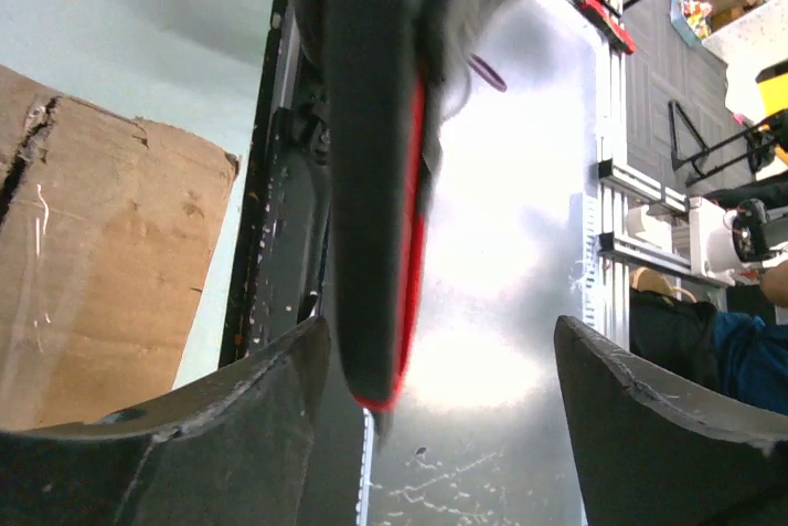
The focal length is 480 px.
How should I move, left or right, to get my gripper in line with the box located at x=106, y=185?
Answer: Left
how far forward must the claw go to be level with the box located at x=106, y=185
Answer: 5.0cm
